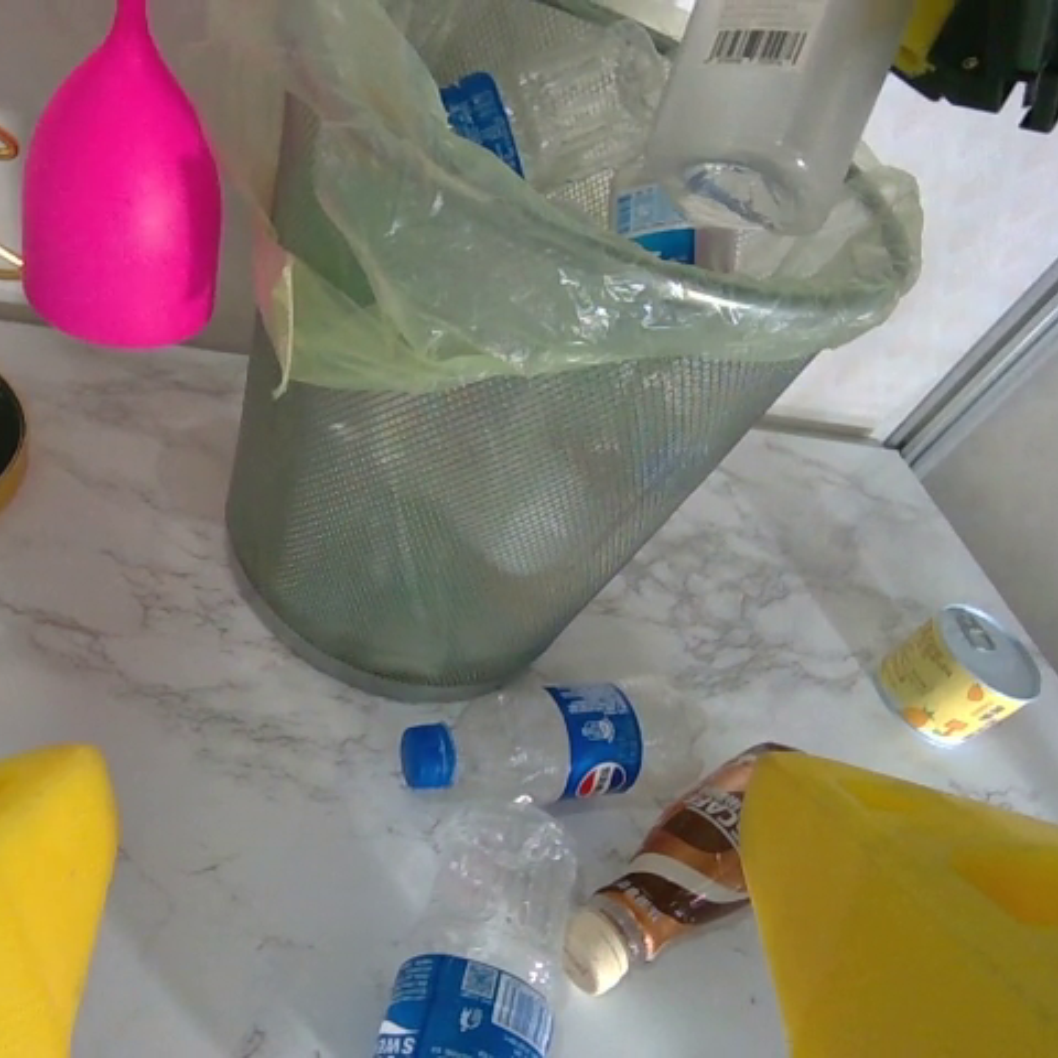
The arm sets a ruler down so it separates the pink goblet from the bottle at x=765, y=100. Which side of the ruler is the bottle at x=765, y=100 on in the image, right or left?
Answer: right
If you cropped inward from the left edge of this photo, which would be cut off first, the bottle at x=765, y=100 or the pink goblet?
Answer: the pink goblet
